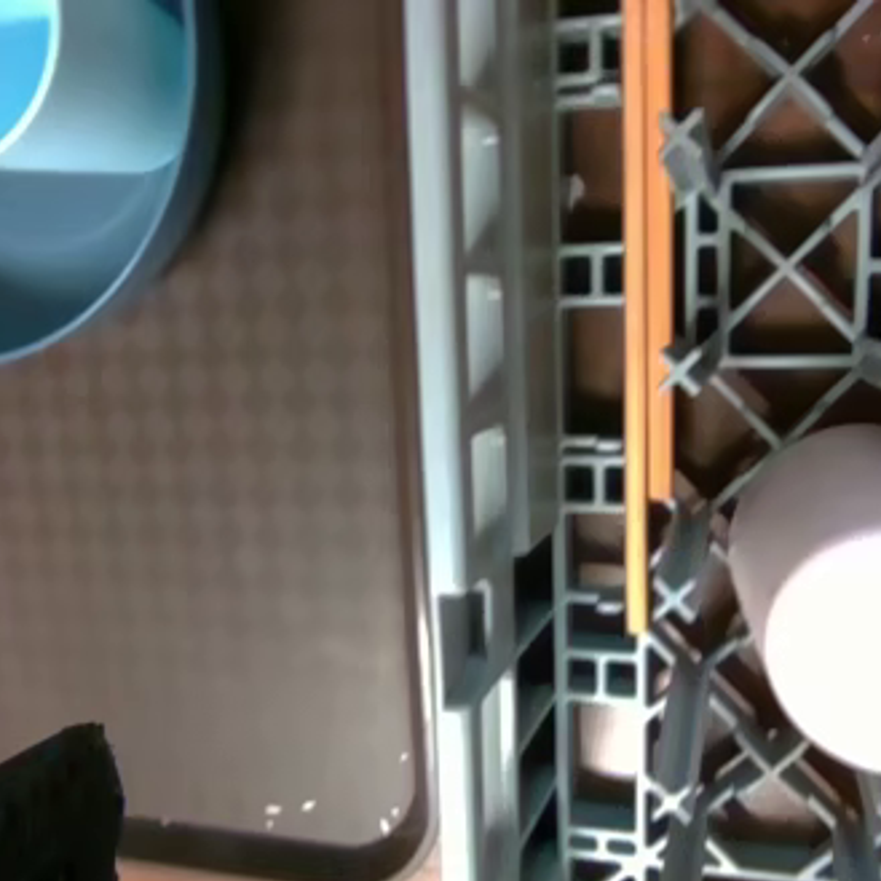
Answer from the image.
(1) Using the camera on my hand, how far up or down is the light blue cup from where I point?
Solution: 7.1 centimeters up
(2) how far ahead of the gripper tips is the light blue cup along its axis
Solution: 20.2 centimeters
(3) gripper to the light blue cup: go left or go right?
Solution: Left
